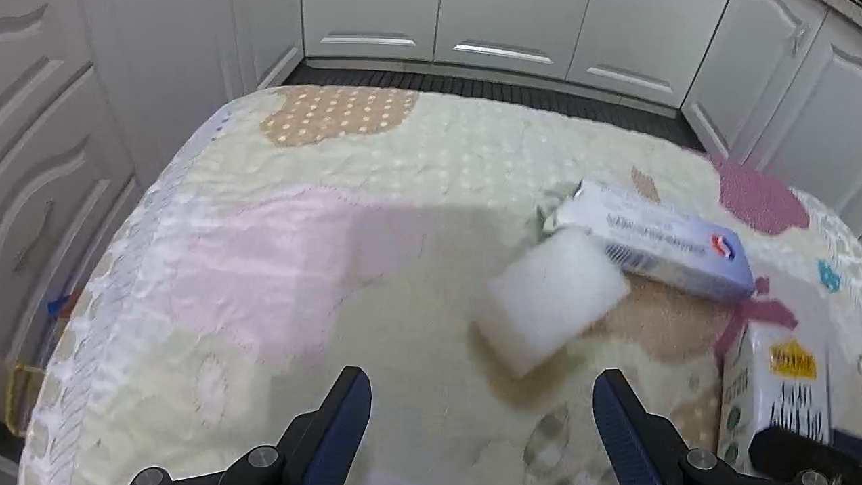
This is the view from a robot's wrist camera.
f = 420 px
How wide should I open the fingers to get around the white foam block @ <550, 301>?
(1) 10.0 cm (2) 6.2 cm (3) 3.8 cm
(3)

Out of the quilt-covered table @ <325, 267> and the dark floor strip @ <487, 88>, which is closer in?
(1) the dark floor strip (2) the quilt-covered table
(2)

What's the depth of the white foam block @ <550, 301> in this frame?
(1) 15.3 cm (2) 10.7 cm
(1)

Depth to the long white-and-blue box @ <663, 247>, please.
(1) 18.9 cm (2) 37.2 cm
(1)

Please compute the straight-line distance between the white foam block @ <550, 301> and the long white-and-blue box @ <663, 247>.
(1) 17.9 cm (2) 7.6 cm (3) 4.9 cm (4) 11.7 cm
(2)

